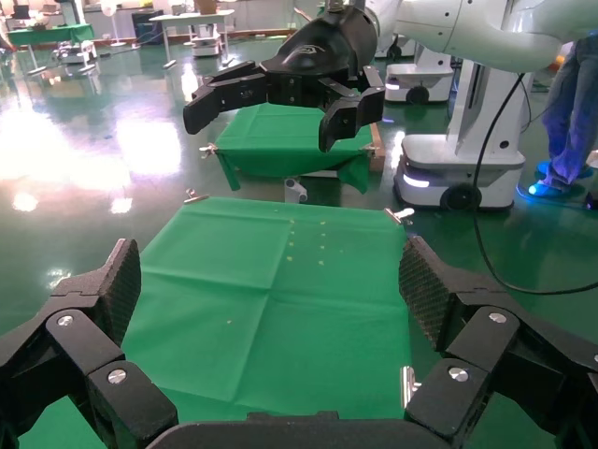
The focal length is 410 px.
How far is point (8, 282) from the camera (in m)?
1.801
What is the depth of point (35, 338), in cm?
10.5
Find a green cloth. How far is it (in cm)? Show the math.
Position in the image: (267, 140)
Endpoints: (217, 146), (361, 149)
Apparent size = √((361 - 217)² + (149 - 146)²) = 144 px
Actual size ≈ 51.7 cm
Depth = focal length · actual size / apparent size = 410 · 51.7 / 144 = 147.2 cm
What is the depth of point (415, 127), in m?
3.103
